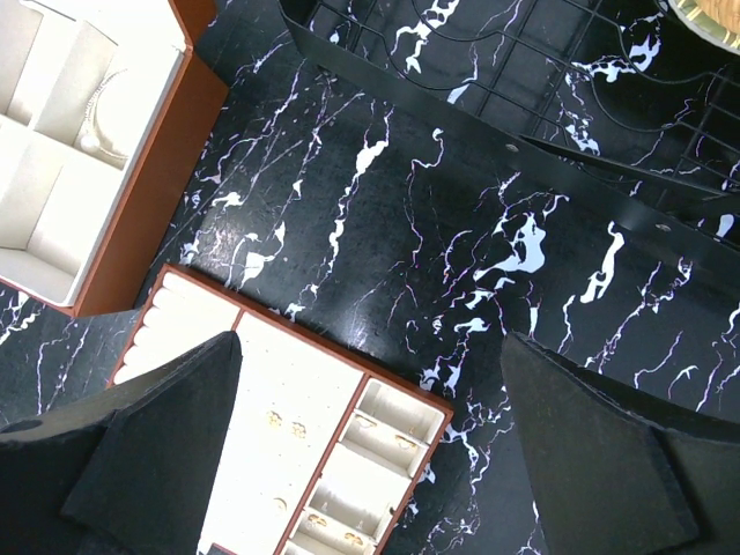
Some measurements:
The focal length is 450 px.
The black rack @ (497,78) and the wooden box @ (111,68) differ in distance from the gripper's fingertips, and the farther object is the wooden box.
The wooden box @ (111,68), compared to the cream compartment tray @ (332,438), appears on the left side in the image.
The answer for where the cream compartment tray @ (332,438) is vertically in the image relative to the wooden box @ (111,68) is down.
